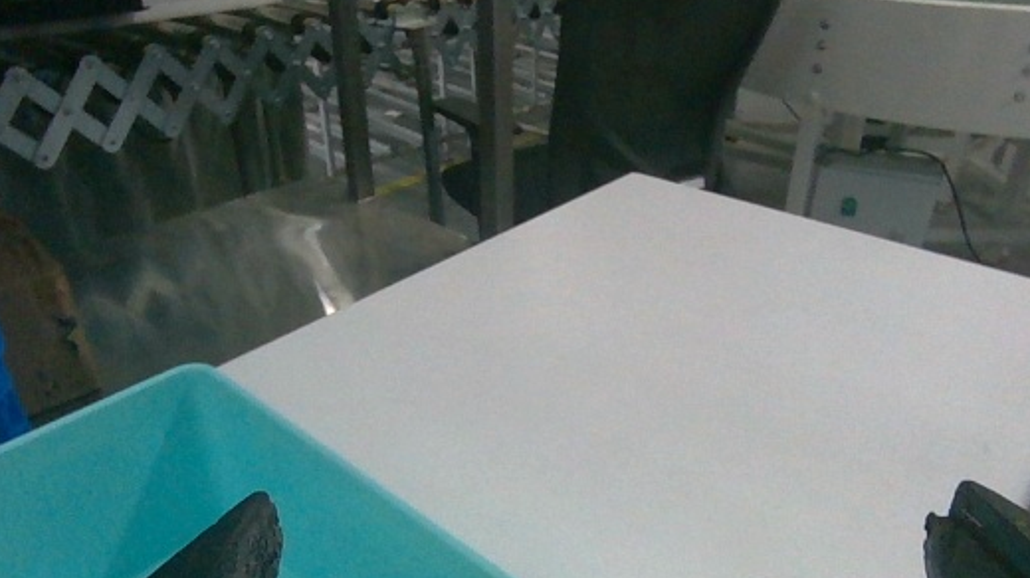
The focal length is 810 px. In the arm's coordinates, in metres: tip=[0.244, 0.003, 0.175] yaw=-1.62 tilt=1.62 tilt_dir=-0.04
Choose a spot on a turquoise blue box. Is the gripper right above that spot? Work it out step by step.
Turquoise blue box: at (414, 565)
Going straight down, the gripper lands: below the image
Gap right in the image ≈ -0.061 m
Gap up in the image ≈ 0.154 m
Image right, in the arm's axes = (cos(yaw), sin(yaw)) = (cos(-1.62), sin(-1.62)) = (-0.049, -0.999)
Image up, in the arm's axes = (-sin(yaw), cos(yaw)) = (0.999, -0.049)
Move = gap right × image right + gap up × image up = -0.061 × (-0.049, -0.999) + 0.154 × (0.999, -0.049) = (0.157, 0.053) m
Target = tip + move = (0.244, 0.003) + (0.157, 0.053) = (0.401, 0.056) m
Length of the move = √(0.157² + 0.053²) = 0.166 m
Lined up (within 0.02 m)? 0.166 ≥ 0.02, so no
